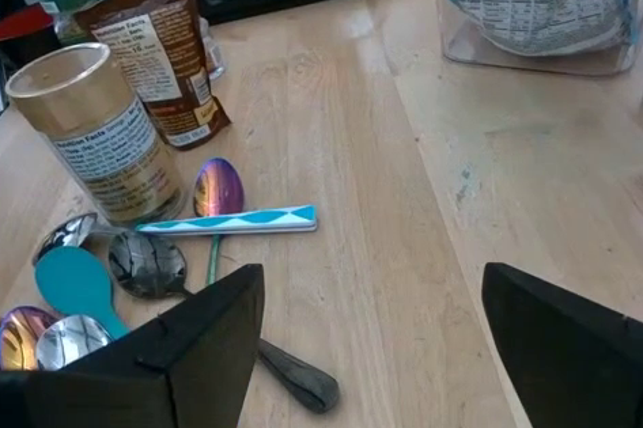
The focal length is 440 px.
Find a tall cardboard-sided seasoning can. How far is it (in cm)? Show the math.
Location: (97, 129)
Edges: (48, 54), (146, 220)
Span in the image = √((146 − 48)² + (220 − 54)²) = 193 px
Real span ≈ 11.4 cm
Distance from the camera = focal length × real span / span in the image = 440 × 11.4 / 193 = 26.0 cm
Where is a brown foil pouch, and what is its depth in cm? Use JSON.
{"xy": [158, 59], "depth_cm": 31.5}
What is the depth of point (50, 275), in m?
0.263
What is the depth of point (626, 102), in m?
0.303
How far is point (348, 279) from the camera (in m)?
0.243
